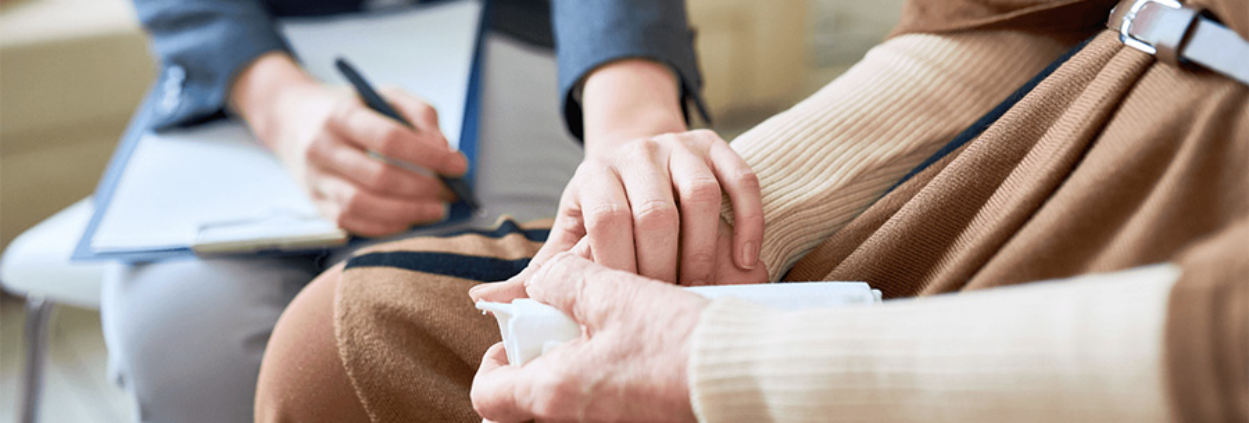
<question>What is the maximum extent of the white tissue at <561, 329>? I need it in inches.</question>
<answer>approximately 6.3 inches</answer>
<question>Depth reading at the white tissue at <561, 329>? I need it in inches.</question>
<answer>approximately 17.8 inches</answer>
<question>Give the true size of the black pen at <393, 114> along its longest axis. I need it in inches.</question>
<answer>approximately 5.6 inches</answer>
